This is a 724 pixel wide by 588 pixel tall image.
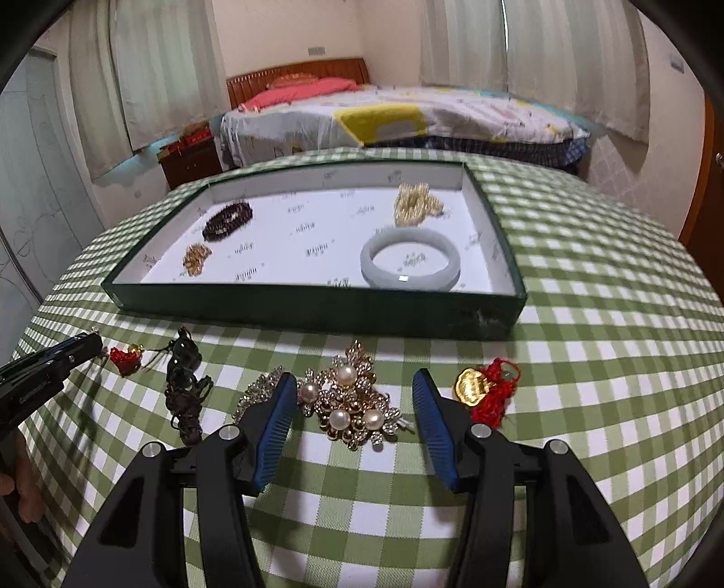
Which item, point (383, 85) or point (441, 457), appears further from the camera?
point (383, 85)

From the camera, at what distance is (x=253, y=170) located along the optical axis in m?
0.418

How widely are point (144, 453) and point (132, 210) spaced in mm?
2721

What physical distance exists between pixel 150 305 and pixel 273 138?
80.3cm

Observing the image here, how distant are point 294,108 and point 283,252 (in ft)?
2.161

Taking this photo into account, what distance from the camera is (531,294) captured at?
0.516 feet

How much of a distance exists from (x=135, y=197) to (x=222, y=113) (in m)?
1.050

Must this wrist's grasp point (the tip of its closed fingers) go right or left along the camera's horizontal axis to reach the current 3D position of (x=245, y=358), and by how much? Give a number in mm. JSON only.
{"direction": "left", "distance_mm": 63}

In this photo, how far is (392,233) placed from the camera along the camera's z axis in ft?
0.669

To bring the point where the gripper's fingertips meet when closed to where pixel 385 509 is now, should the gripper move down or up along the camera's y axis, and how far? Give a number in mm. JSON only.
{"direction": "down", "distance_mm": 43}

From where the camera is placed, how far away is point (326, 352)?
14.7 cm

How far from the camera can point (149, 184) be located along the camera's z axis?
5.679ft

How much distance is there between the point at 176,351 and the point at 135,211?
8.621 feet

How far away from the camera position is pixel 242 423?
3.21 inches

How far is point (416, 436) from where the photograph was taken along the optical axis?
0.110m

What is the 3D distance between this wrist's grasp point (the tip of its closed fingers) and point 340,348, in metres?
0.025

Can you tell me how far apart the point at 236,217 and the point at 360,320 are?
0.674 ft

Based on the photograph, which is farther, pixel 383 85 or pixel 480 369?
pixel 383 85

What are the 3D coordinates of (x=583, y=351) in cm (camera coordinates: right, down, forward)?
(13.7, 2.5, 12.1)

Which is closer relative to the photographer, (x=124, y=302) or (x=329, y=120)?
(x=124, y=302)

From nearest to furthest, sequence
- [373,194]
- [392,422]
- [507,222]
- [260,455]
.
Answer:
[260,455]
[392,422]
[507,222]
[373,194]

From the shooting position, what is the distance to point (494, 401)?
0.343 ft

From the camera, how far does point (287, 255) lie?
213mm

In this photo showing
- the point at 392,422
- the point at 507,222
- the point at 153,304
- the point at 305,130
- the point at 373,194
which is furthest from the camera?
the point at 305,130

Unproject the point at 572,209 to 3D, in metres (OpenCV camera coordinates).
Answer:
(0.266, -0.122, 0.240)

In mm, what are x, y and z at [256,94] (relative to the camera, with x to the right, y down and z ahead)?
(-817, -1824, 1713)

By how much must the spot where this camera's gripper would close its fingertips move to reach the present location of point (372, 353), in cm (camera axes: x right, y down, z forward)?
(0.9, -1.4, 1.4)
